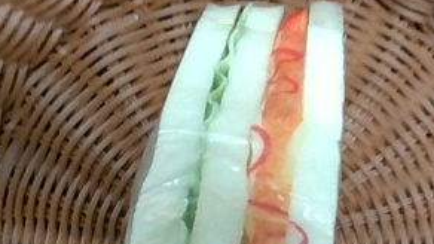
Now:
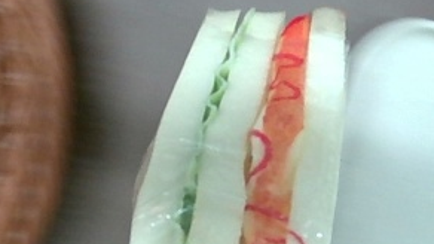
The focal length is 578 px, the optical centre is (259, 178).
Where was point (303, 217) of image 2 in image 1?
moved
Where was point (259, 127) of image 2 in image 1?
moved
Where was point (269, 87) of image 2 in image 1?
moved
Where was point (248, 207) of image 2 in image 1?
moved
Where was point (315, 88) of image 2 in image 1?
moved
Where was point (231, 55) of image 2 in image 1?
moved
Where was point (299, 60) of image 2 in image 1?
moved
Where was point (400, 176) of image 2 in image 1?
out of view
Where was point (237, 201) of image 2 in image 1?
moved
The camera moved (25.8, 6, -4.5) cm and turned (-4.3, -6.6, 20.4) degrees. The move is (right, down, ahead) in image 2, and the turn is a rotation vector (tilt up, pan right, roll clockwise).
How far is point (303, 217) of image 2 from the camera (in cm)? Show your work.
Same point in image 1: it moved, so can't triangulate
Estimated depth ~ 14.2 cm
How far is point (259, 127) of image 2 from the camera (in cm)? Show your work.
Same point in image 1: it moved, so can't triangulate
Estimated depth ~ 15.3 cm
